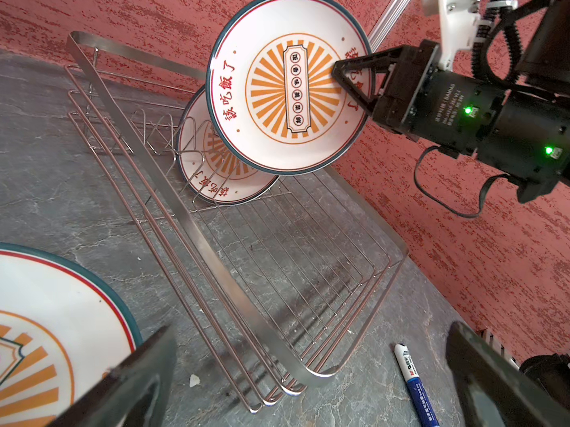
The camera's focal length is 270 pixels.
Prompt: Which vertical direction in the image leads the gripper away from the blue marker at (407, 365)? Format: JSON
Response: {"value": "up"}

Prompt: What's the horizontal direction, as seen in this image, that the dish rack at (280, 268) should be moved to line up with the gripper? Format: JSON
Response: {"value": "right"}

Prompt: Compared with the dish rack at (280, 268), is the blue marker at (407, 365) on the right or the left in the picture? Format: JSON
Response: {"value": "right"}

